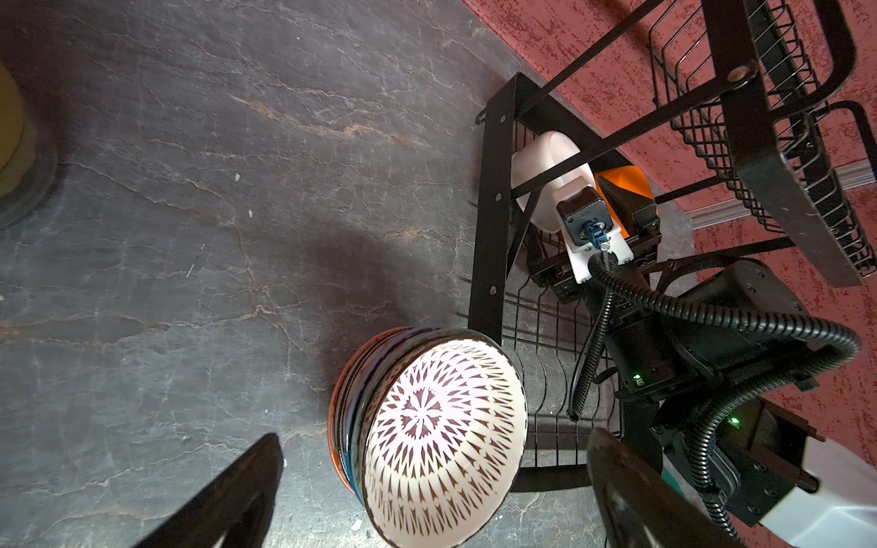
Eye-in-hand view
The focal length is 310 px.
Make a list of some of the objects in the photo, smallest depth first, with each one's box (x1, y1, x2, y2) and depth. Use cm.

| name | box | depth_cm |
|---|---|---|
| patterned ceramic bowl | [329, 328, 527, 548] | 22.0 |
| white plastic container | [511, 131, 596, 233] | 35.2 |

